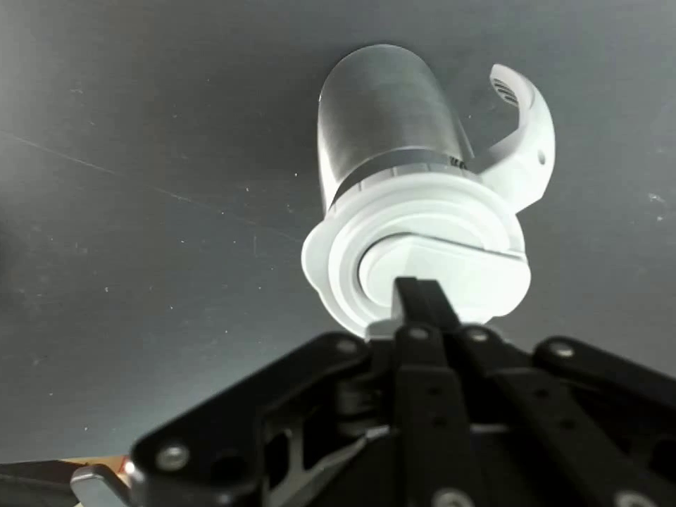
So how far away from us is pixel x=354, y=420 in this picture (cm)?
12.4 cm
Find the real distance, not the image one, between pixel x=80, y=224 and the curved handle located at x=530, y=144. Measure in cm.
41.3 cm
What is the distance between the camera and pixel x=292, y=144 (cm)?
43.9 cm
